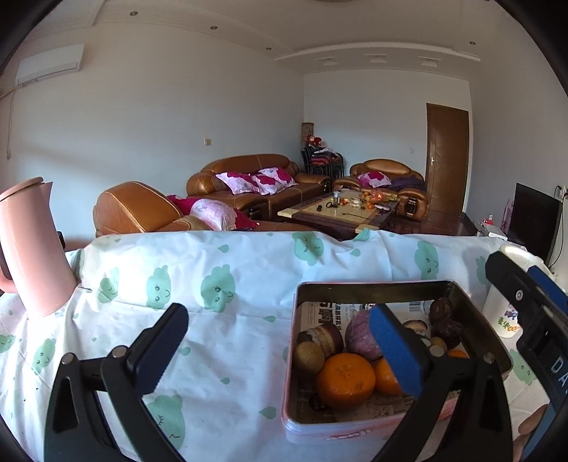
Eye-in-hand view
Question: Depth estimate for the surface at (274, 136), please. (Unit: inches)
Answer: 139.9in

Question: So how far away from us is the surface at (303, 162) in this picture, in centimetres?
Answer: 421.2cm

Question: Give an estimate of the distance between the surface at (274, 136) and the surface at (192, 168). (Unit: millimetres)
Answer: 1779mm

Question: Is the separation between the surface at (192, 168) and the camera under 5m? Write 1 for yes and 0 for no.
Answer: 1

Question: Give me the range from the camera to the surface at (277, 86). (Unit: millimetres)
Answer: 3282mm

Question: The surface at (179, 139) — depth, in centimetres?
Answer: 219.3cm

